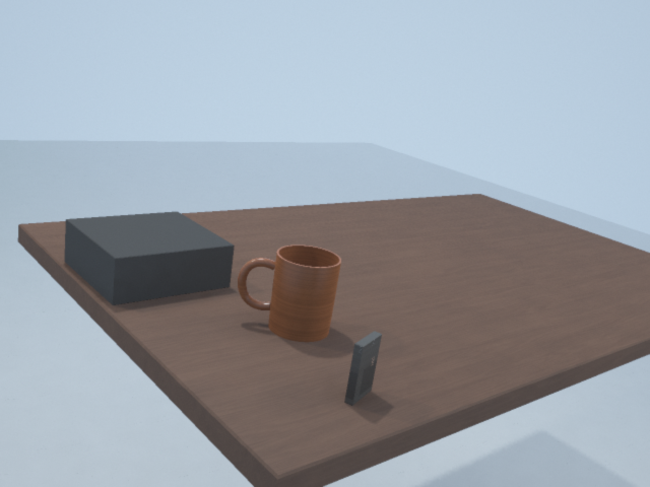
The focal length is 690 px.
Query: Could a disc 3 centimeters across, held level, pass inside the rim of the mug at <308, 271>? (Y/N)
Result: Y.
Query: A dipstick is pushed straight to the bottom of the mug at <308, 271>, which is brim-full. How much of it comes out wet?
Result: 8 centimeters.
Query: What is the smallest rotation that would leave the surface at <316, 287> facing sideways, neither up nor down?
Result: 0°.
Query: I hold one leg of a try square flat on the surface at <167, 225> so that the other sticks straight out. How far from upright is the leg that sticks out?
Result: 0°.
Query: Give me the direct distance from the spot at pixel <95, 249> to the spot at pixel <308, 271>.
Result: 26 centimeters.
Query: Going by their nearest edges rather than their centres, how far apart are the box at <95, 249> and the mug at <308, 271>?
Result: 8 centimeters.
